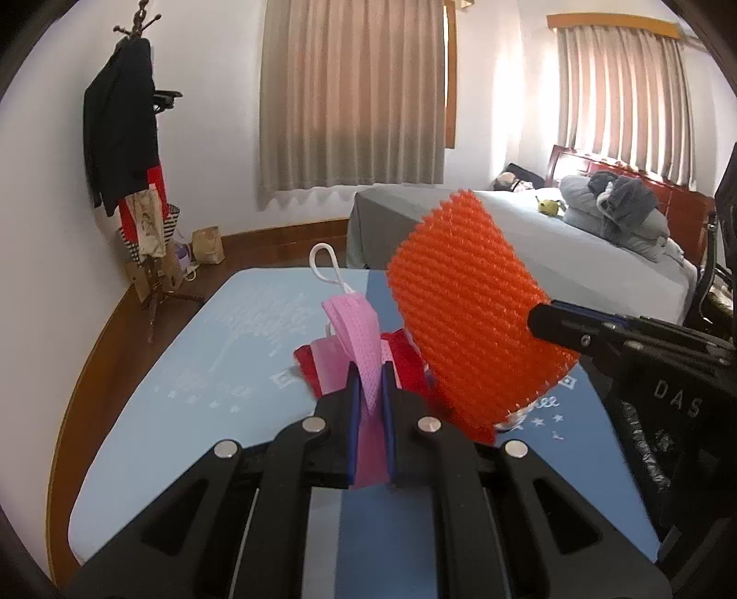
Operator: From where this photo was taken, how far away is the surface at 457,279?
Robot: 185 millimetres
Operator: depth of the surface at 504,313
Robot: 156 millimetres
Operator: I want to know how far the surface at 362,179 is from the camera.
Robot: 2057 millimetres
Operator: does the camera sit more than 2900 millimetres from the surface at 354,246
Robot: no
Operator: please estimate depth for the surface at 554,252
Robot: 827 millimetres
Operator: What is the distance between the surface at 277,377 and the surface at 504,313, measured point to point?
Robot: 247 millimetres
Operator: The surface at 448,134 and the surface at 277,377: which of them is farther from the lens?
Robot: the surface at 448,134
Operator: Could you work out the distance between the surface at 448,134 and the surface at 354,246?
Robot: 1531 millimetres
